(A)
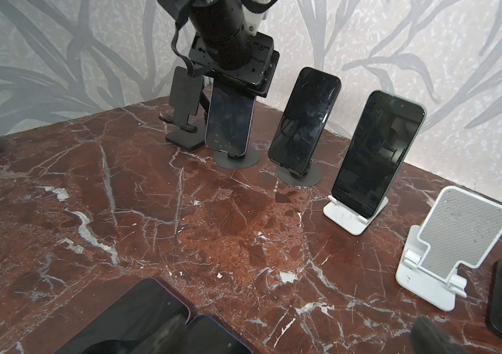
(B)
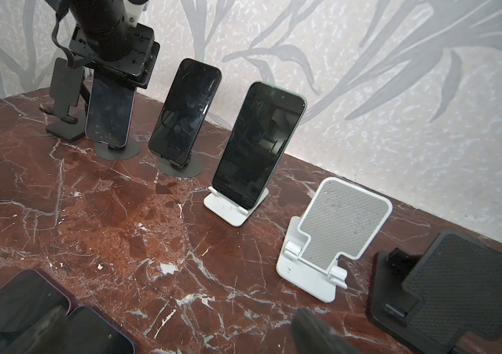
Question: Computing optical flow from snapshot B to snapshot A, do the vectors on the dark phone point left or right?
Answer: right

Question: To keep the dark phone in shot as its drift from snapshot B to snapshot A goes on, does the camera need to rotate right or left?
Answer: right

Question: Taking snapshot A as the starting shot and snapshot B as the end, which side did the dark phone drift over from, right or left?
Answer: right

